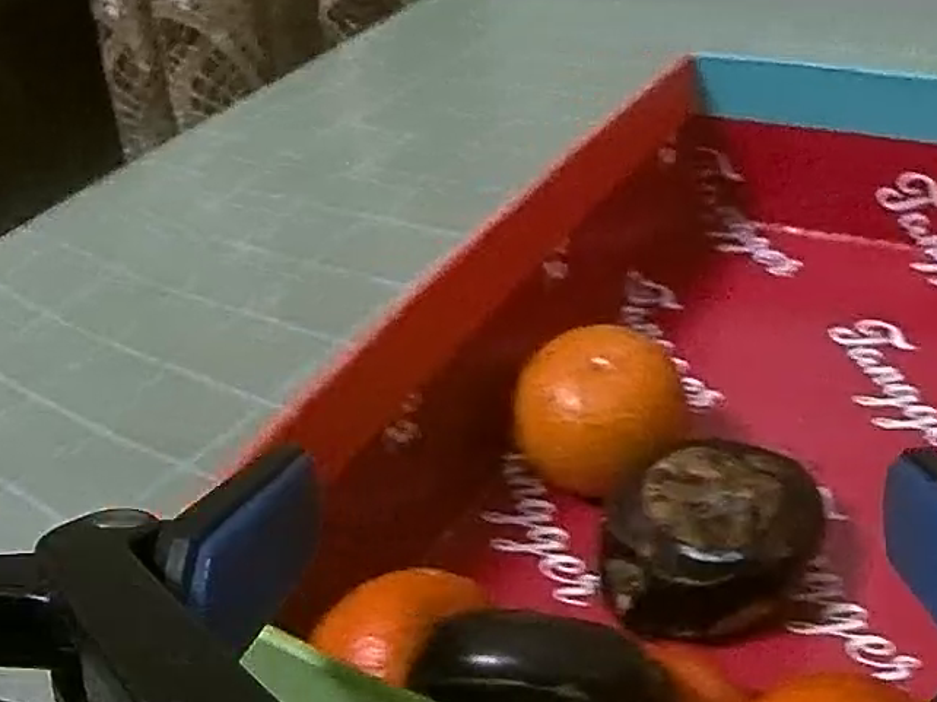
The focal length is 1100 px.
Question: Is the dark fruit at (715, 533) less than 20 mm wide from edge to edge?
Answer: No

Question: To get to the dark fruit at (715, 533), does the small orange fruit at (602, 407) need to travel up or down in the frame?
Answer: down

